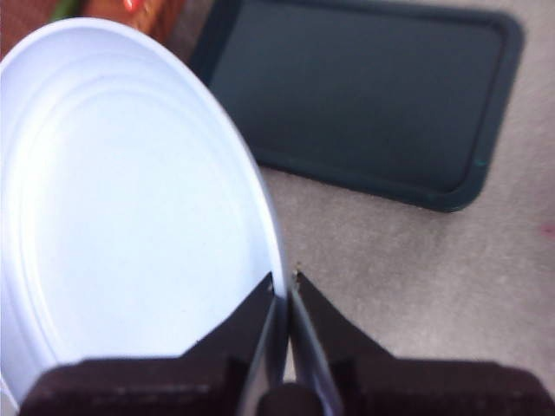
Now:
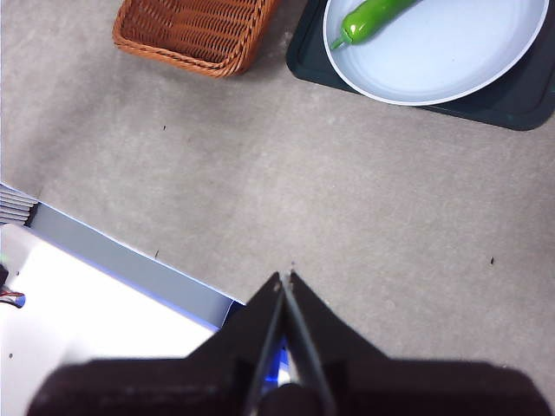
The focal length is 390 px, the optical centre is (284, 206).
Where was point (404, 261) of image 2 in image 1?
hidden
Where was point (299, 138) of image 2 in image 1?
hidden
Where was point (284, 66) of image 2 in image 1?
hidden
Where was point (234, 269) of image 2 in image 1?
hidden
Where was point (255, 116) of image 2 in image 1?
hidden
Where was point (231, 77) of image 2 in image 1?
hidden
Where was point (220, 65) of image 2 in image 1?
hidden
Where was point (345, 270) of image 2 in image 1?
hidden
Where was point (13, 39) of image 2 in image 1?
out of view
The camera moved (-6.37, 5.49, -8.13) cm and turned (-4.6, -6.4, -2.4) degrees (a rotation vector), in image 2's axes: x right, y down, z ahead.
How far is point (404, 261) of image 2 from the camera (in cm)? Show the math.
Match in image 1: hidden, so can't triangulate
Depth ~ 36.1 cm
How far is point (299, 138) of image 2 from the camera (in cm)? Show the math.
Match in image 1: hidden, so can't triangulate
Depth ~ 42.3 cm
